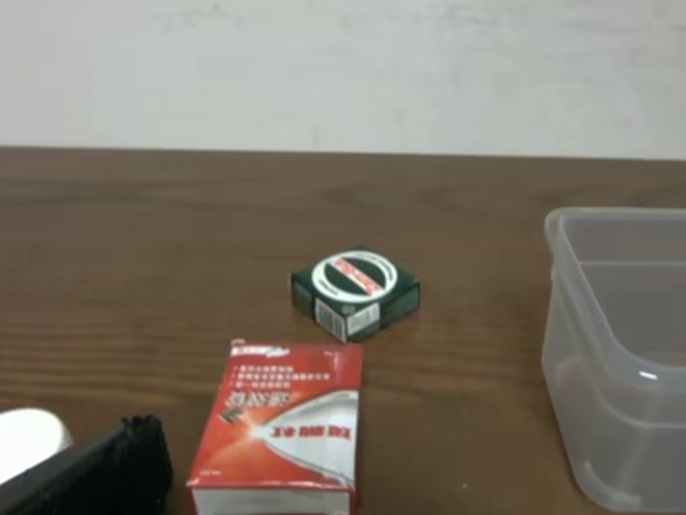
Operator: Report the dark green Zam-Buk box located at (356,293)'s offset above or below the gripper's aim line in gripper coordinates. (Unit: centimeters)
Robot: Shift 11.7 centimeters down.
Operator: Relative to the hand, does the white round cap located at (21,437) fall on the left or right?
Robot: Pretty sure it's left.
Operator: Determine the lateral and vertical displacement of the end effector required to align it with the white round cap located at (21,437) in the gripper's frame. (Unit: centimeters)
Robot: You'd move 11.8 centimeters to the left and 5.2 centimeters down.
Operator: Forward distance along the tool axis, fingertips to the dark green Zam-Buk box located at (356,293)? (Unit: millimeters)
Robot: Still 239 millimeters.
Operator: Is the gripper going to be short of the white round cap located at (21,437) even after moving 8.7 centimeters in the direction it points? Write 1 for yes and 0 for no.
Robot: 0
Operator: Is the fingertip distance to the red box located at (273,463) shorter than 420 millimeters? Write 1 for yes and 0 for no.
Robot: 1
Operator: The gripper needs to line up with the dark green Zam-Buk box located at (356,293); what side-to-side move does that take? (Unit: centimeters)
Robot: Close to 4.4 centimeters to the left.
